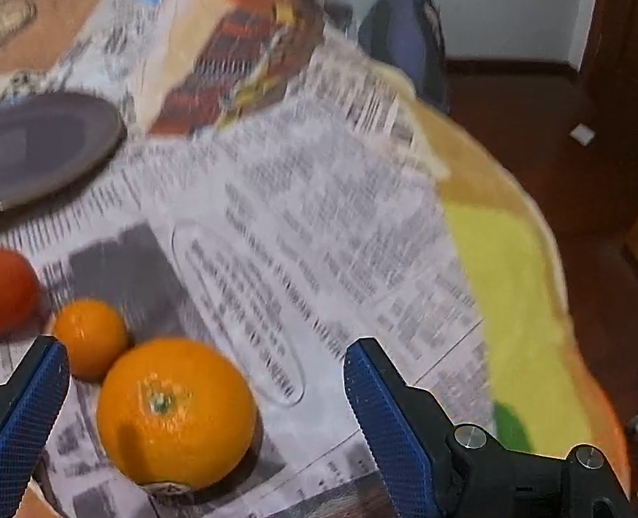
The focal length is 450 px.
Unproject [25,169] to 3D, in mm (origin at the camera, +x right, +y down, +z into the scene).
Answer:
(-221, -69, 288)

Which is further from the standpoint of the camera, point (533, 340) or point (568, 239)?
point (568, 239)

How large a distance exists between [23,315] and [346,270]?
0.17 m

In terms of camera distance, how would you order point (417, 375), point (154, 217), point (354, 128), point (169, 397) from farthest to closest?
point (354, 128), point (154, 217), point (417, 375), point (169, 397)

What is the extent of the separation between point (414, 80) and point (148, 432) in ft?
4.43

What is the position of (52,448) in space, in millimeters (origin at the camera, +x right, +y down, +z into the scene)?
(-111, 87, 161)

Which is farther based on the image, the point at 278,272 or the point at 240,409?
the point at 278,272

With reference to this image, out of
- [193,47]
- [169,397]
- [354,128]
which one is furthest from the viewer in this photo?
[193,47]

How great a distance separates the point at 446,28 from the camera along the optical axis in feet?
5.06

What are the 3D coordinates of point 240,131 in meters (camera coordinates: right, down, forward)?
(-0.056, -0.093, 0.320)

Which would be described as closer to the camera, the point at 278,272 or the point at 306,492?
the point at 306,492

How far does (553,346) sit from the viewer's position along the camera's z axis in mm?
262

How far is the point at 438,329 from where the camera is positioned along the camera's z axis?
0.720 feet

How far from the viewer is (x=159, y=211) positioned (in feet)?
0.87

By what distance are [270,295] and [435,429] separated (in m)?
0.16

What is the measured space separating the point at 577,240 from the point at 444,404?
1.20 m

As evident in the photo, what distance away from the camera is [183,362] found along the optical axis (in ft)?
0.53

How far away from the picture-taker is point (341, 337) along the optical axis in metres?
0.21

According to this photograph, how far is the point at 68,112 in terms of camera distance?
0.33 meters

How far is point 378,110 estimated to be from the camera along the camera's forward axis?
1.152ft

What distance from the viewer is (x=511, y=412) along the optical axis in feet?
0.66

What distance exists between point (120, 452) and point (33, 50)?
1.678ft

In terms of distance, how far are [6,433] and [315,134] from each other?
11.51 inches
